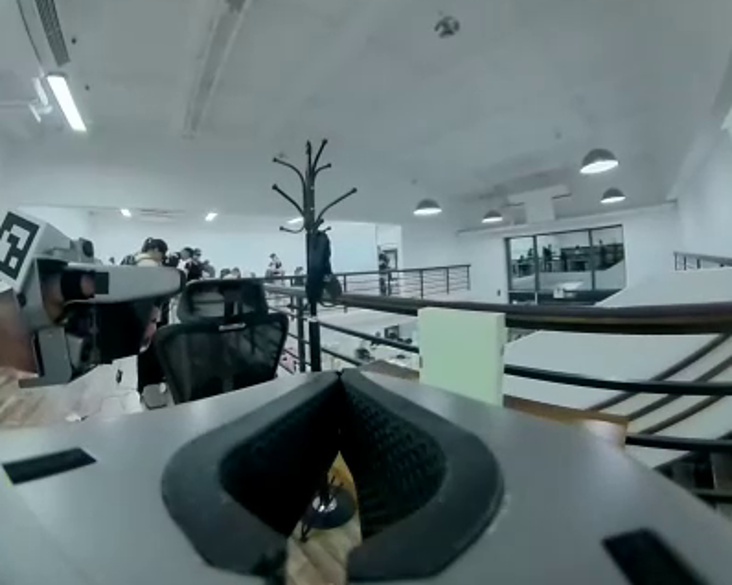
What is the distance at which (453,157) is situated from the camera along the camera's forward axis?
5311 mm

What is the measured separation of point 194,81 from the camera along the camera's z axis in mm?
2247

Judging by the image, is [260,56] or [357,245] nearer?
[260,56]

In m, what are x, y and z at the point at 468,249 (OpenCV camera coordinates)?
(2.669, -1.065, 7.026)

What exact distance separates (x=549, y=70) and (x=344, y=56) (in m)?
2.676

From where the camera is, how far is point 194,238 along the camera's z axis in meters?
4.573

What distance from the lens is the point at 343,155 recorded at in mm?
4830

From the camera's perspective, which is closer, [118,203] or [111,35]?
[111,35]

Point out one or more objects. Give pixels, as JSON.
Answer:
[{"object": "railing", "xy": [633, 317]}]

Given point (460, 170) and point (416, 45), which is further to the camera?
point (460, 170)

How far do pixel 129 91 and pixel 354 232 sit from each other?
4682 mm

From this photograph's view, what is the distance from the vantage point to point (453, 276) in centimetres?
697.9

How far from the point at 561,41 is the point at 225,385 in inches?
171.26

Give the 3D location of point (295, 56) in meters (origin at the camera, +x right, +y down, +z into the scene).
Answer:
(-0.767, -2.633, 2.359)

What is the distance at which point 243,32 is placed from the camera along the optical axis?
186.9 cm

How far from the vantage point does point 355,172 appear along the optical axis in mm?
5091

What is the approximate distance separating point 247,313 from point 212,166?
13.446ft

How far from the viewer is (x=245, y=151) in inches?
159.55
